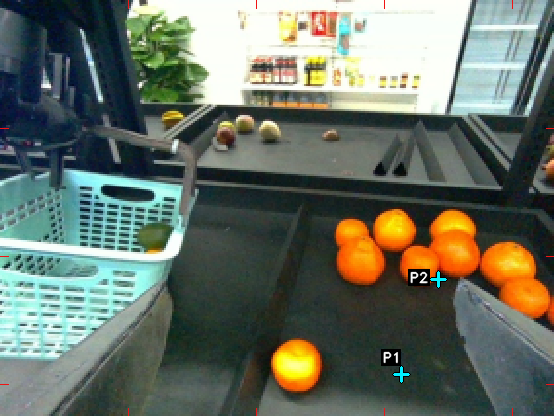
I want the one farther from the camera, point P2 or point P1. Point P2.
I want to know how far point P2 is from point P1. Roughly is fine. About 26 centimeters.
